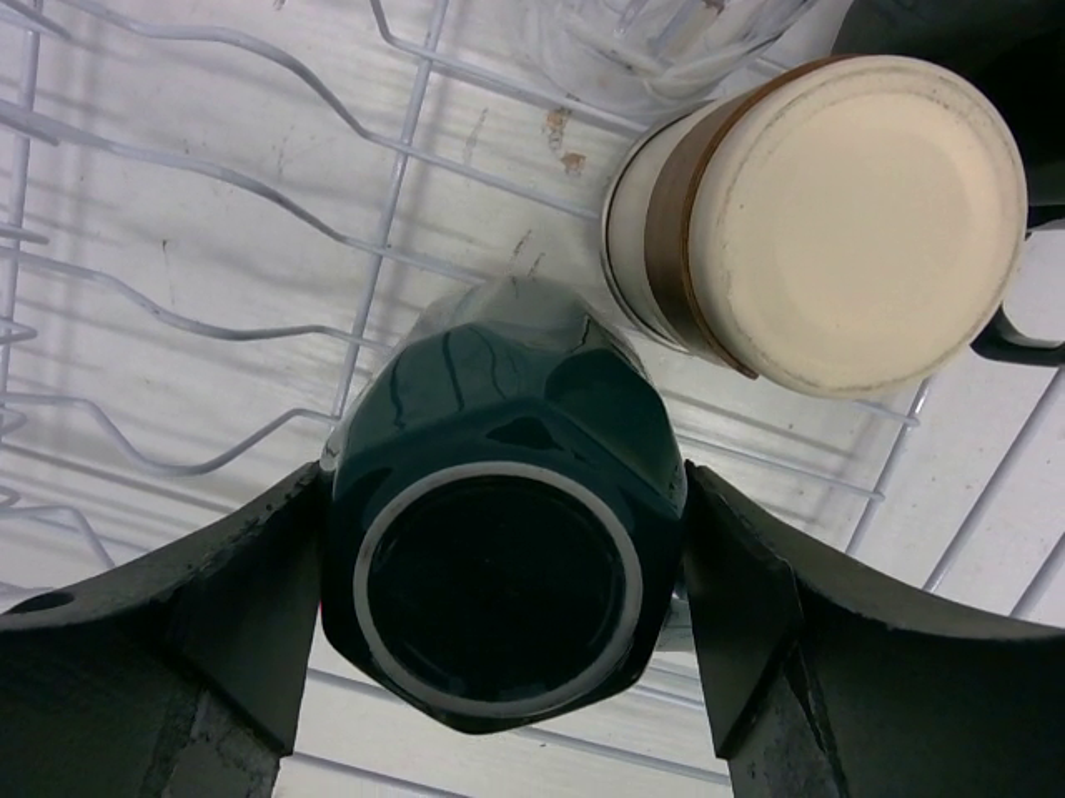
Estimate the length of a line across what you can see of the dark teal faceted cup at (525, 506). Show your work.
Actual size ≈ 5.7 cm
Edges: (330, 506), (683, 506)
Size in pixels = 683 - 330 = 353 px
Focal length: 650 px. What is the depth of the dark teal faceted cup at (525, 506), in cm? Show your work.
Depth = focal length · actual size / size in pixels = 650 · 5.7 / 353 = 10.5 cm
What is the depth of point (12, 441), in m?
0.248
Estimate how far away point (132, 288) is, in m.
0.228
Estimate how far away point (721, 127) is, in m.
0.123
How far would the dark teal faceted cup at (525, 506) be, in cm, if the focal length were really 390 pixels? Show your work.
Depth = focal length · actual size / size in pixels = 390 · 5.7 / 353 = 6.3 cm
